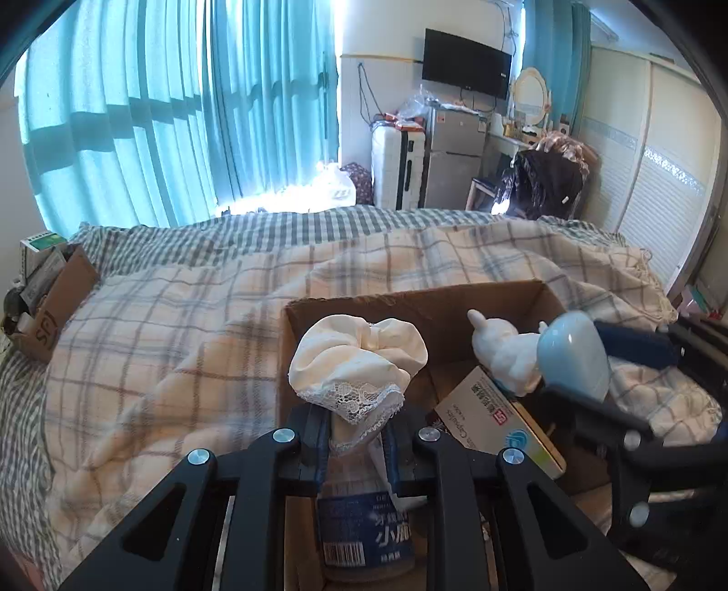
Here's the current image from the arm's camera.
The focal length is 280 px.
pixel of the plaid-covered bed = (x=172, y=318)
estimated 3D distance, the point at (x=462, y=139) to the point at (x=533, y=381) = 184.7 cm
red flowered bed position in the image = red flowered bed not visible
